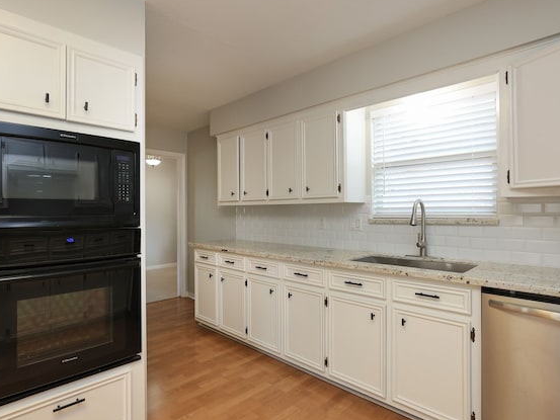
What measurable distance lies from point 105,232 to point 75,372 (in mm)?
747

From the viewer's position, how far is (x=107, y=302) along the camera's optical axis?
1.78 m

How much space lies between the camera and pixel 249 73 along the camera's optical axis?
3.07 meters

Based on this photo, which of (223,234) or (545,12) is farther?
(223,234)

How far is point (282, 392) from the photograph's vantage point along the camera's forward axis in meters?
2.38

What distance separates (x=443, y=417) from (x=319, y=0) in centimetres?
267

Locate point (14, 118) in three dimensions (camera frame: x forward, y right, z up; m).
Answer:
(1.51, -1.28, 0.44)

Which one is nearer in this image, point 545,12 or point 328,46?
point 545,12

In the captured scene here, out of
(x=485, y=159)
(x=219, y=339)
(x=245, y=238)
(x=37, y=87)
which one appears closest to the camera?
(x=37, y=87)

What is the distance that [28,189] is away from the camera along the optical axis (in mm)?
1519

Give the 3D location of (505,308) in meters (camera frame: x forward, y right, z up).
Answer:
(1.64, 1.17, -0.51)

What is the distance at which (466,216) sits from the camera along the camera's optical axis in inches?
94.1

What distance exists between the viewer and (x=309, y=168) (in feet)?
9.96

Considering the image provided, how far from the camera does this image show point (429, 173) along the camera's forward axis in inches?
103

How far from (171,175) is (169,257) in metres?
1.99

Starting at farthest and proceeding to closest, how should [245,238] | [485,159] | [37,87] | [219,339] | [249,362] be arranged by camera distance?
[245,238] → [219,339] → [249,362] → [485,159] → [37,87]

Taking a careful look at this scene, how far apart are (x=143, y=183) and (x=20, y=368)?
3.60 ft

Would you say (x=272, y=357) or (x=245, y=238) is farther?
(x=245, y=238)

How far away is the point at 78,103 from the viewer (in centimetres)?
170

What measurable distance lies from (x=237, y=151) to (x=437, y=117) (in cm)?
218

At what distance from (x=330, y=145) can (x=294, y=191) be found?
603mm

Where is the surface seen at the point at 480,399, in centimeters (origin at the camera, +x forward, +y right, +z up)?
(175, 110, -104)

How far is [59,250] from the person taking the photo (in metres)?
1.62
